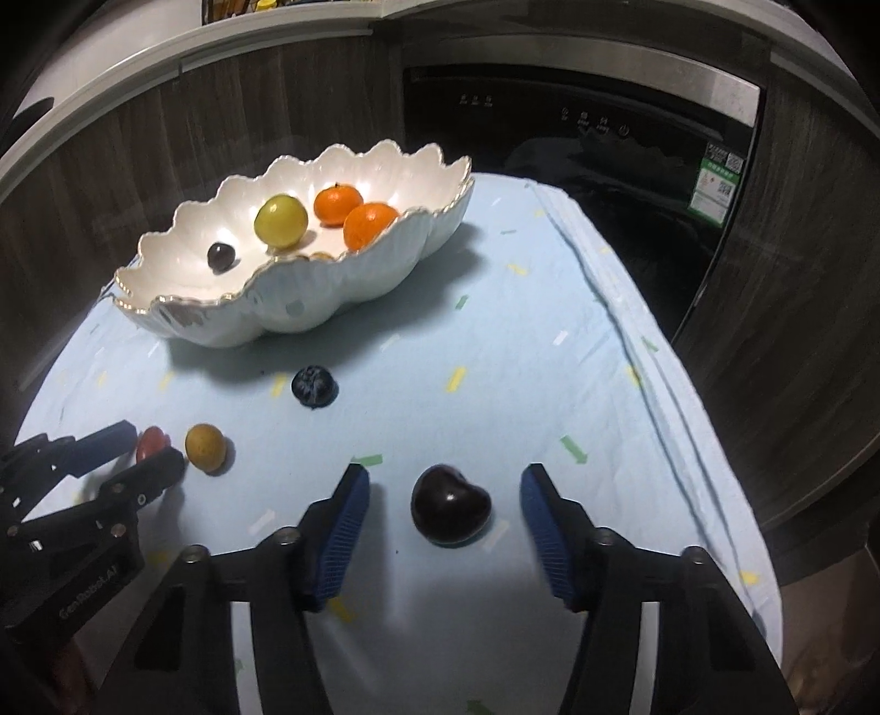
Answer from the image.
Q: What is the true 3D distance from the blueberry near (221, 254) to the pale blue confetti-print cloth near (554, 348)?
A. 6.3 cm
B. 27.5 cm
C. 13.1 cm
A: B
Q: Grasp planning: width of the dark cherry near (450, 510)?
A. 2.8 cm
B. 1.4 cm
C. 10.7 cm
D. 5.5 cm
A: A
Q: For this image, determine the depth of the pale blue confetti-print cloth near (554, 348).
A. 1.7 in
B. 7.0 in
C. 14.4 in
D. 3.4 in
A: B
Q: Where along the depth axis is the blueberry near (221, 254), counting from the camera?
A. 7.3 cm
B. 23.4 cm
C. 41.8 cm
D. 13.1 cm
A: B
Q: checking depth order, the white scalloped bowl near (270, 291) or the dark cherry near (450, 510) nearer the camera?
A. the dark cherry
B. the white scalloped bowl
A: A
